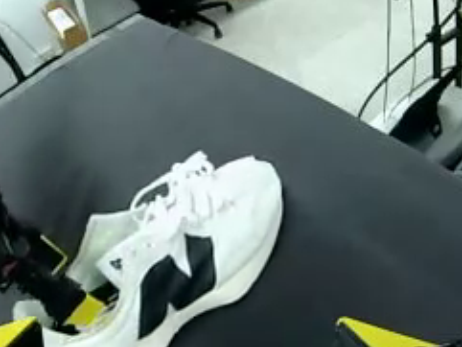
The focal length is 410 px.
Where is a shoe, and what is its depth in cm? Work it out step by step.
Pixel: (190, 244)
Endpoints: (118, 213), (199, 313)
Size in the image = sqrt((199 - 118)**2 + (313 - 213)**2) = 129 px
Real size ~ 11.7 cm
Depth = focal length * real size / size in the image = 410 * 11.7 / 129 = 37.2 cm
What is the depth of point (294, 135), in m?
0.506
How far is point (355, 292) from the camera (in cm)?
32.8
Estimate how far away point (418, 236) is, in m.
0.339
